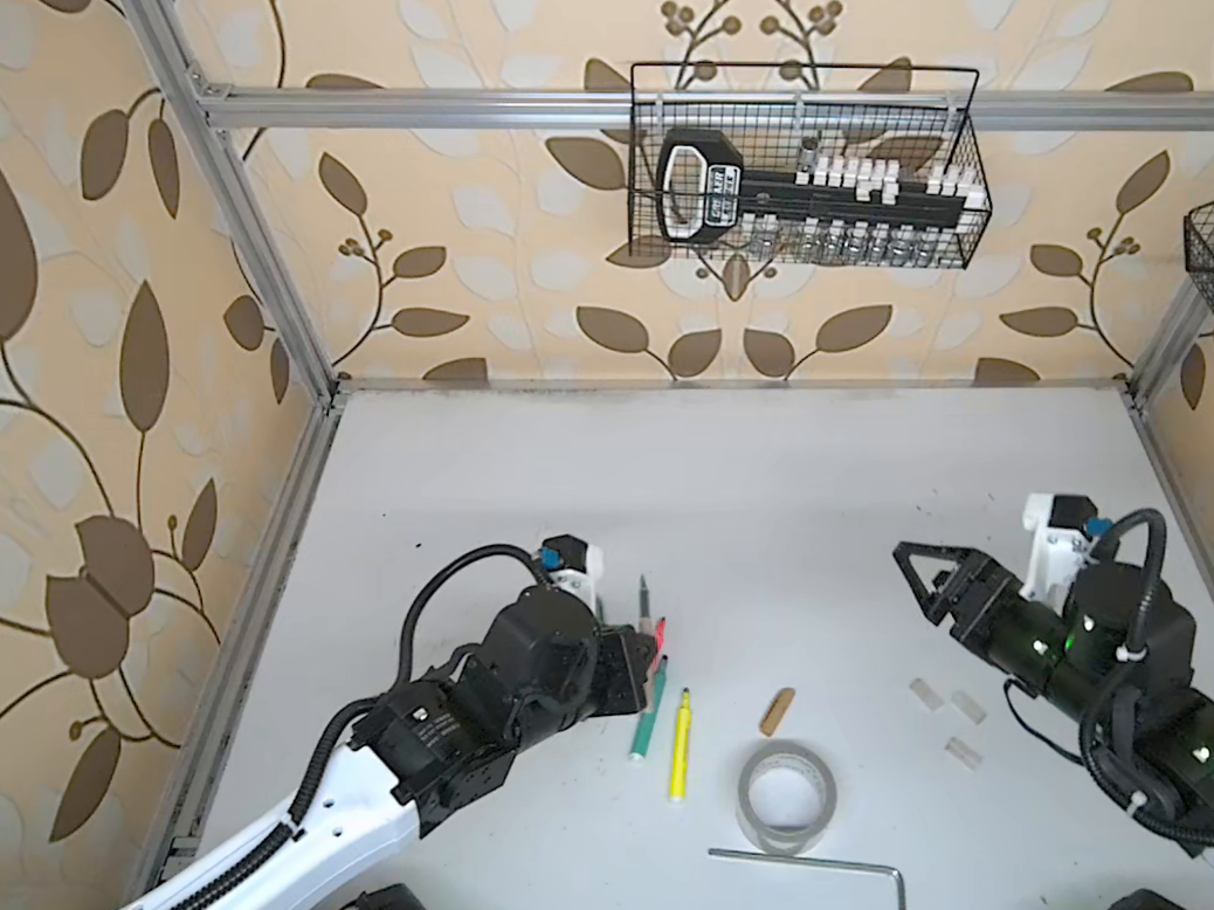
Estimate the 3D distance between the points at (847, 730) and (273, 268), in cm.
89.5
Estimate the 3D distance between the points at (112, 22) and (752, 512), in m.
0.843
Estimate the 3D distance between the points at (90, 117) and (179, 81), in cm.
13.2
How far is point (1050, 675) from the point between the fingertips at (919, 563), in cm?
15.8
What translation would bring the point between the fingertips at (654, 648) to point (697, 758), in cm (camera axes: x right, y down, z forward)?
4.1, 13.6, 11.4
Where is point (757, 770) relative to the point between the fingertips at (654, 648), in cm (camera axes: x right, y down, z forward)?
10.0, 13.8, 8.4
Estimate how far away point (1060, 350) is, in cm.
120.8
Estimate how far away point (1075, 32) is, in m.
0.883
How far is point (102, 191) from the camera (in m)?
0.818
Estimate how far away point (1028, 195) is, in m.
1.032
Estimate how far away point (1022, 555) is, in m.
0.656
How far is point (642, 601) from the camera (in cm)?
78.7
